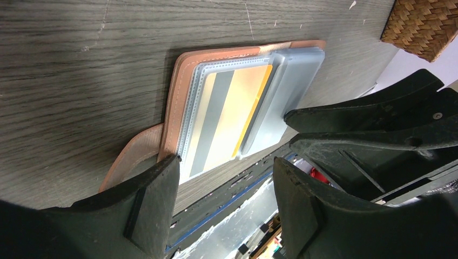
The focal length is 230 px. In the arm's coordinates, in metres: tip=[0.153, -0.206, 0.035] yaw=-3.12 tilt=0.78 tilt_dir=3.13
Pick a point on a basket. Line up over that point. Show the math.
Basket: at (420, 29)
Spot straight below the gripper: (209, 145)
Error right in the picture ≈ 0.324 m
Error up in the picture ≈ -0.022 m, after correcting for the viewing angle (in raw pixels, the point is above the landing spot)
Picture right, in the arm's axes = (cos(yaw), sin(yaw)) = (cos(-3.12), sin(-3.12)) = (-1.000, -0.022)
Picture up, in the arm's axes = (-sin(yaw), cos(yaw)) = (0.022, -1.000)
Move = error right * picture right + error up * picture up = 0.324 * (-1.000, -0.022) + (-0.022) * (0.022, -1.000) = (-0.324, 0.015) m
Target = tip + move = (0.153, -0.206) + (-0.324, 0.015) = (-0.171, -0.191) m
Distance to move = sqrt((-0.324)^2 + 0.015^2) = 0.324 m
Lined up to begin with (within 0.02 m)? 0.324 >= 0.02, so no
